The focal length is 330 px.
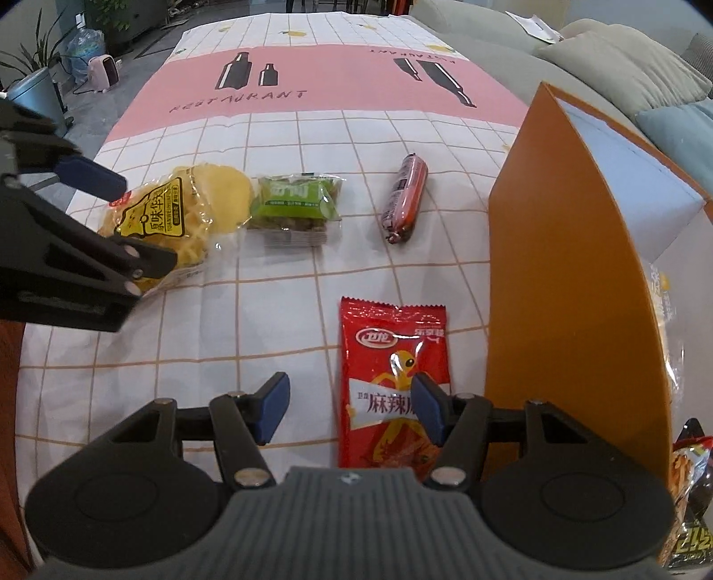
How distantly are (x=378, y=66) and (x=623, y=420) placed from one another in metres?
0.518

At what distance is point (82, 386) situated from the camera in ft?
0.483

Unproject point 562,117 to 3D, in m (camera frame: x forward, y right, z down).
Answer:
(0.134, 0.114, -0.099)

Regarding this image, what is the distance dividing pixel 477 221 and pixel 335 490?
0.237 meters

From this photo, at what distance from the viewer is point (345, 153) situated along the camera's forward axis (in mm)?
272

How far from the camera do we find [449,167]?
0.908ft

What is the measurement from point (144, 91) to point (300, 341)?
465 mm

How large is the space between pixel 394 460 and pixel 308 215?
0.465 ft

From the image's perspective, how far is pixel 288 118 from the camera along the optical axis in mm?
301

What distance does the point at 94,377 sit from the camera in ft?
0.497

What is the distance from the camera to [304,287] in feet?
0.647

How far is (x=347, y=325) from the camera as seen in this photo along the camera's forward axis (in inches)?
7.08

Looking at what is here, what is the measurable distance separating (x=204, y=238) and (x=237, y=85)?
289mm

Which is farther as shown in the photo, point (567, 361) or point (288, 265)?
point (288, 265)

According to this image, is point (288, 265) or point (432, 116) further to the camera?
point (432, 116)

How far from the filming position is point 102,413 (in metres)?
0.142

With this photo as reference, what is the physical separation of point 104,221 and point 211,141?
0.139 m

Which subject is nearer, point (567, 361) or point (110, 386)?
point (567, 361)

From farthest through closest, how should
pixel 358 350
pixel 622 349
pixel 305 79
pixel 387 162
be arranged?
pixel 305 79, pixel 387 162, pixel 358 350, pixel 622 349

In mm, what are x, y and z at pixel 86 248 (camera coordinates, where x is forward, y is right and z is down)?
(92, -96, -19)

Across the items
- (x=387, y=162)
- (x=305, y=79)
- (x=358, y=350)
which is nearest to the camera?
(x=358, y=350)

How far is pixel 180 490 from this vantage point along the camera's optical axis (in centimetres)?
4.7

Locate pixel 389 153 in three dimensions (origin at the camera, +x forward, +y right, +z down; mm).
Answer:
(279, 34, -133)
